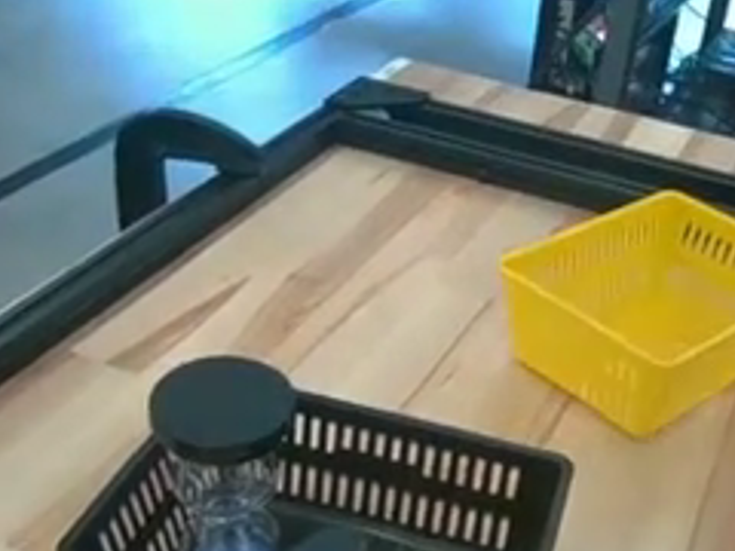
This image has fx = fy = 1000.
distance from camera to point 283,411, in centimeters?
~31.8 centimeters.

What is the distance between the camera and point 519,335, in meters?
~0.503 meters.

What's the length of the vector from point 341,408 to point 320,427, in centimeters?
~1.4 centimeters.

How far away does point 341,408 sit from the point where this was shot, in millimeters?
~396 millimeters.

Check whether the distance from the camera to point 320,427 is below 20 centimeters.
Nope.

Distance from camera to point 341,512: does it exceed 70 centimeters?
Nope.

